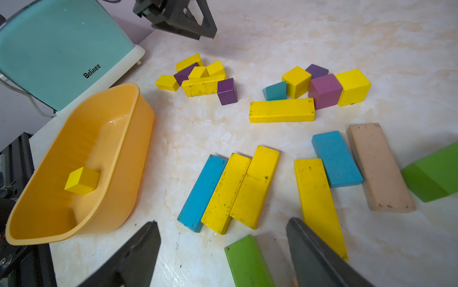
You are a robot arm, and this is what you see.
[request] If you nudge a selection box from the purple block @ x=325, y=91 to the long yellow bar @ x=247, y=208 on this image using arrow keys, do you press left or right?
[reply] Left
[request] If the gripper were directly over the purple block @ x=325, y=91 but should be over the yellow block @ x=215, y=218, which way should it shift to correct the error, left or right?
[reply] Left
